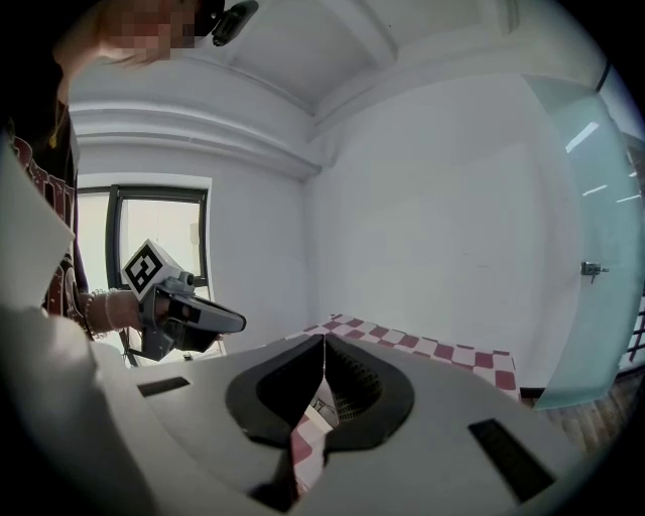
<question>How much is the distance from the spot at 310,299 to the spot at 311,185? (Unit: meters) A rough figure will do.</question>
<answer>1.39 m.</answer>
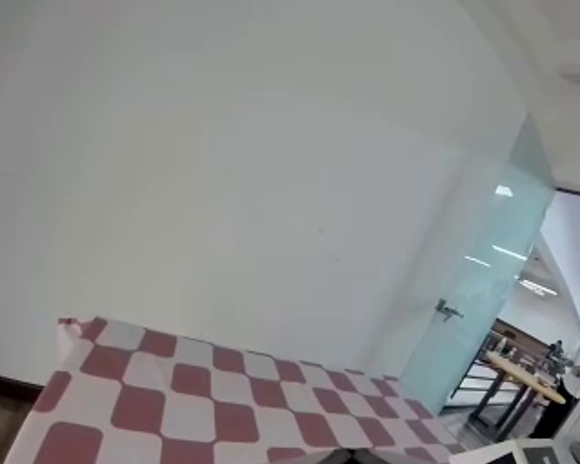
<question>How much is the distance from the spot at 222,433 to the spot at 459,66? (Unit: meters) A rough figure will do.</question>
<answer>1.80 m.</answer>
